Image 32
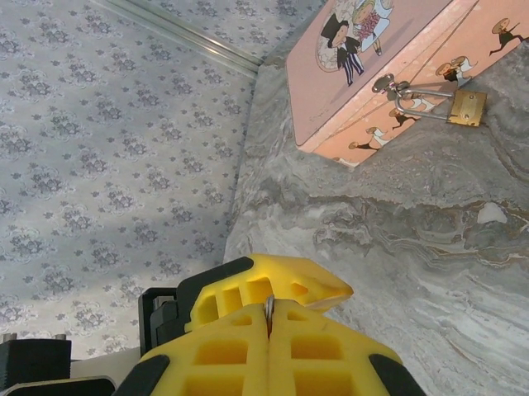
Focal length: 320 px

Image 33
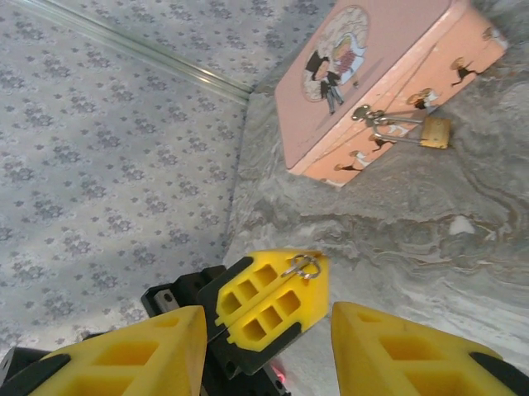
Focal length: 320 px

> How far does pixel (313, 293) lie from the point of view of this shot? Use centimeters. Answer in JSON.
{"answer_cm": 16.6}
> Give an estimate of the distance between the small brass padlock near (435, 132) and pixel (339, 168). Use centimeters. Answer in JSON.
{"answer_cm": 12.1}
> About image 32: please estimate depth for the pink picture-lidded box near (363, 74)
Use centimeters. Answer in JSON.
{"answer_cm": 30.5}
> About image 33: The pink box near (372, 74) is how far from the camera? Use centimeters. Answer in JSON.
{"answer_cm": 31.5}
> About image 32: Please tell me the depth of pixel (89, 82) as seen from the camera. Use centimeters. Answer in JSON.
{"answer_cm": 65.0}
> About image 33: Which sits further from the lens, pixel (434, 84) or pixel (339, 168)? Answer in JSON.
{"answer": "pixel (339, 168)"}
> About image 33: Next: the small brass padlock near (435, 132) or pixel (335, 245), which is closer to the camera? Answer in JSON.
{"answer": "small brass padlock near (435, 132)"}
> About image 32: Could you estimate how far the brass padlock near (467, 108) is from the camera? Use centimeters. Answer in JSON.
{"answer_cm": 28.0}
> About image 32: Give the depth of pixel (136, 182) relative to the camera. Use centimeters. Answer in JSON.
{"answer_cm": 67.4}
